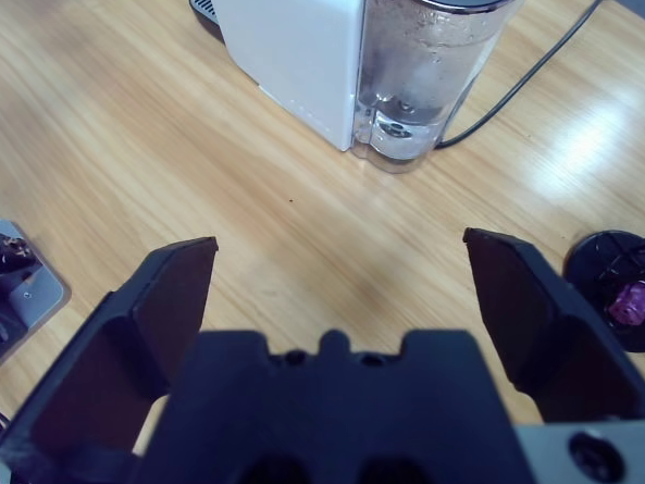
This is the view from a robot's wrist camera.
Measure the straight-line distance from the surface at (480, 58) to the surface at (11, 264). Round it.
Answer:
Roughly 39 cm
What is the depth value of the surface at (331, 164)? Round it.
Answer:
Roughly 33 cm
Give the depth of the surface at (480, 58) relative to the camera. Round it.
Answer:
Roughly 21 cm
